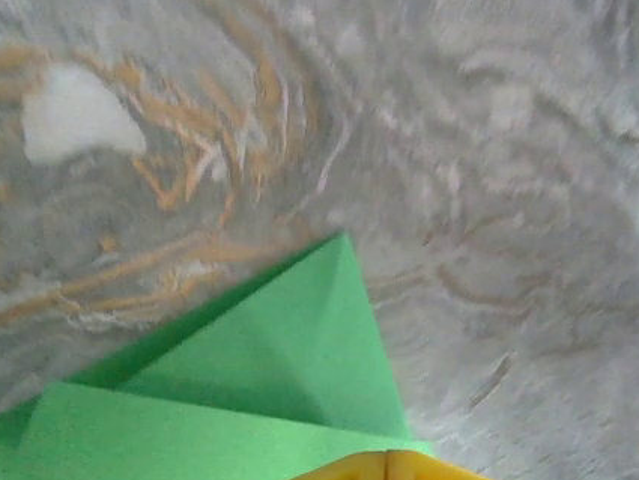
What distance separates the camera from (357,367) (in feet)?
0.52

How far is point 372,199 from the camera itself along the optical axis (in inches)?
6.23

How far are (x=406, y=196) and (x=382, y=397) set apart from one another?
57 mm

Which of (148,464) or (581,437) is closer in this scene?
(148,464)

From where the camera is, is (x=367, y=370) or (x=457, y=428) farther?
(x=457, y=428)

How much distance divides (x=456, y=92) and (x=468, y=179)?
0.087 feet

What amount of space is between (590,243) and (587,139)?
0.134 feet

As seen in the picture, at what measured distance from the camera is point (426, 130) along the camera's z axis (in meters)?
0.17

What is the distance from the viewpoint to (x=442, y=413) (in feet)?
0.60

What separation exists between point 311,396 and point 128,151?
2.89 inches

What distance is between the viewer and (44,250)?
113mm

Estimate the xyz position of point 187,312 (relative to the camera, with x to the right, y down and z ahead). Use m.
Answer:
(-0.028, 0.016, 0.130)

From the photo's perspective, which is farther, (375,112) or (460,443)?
(460,443)

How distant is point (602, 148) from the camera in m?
0.23

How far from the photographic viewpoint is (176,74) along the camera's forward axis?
125mm

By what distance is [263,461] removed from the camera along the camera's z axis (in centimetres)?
13.8

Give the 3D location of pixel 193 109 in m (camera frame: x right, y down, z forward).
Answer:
(-0.026, -0.027, 0.128)

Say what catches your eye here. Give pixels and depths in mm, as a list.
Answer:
- green paper (233, 397): 138 mm
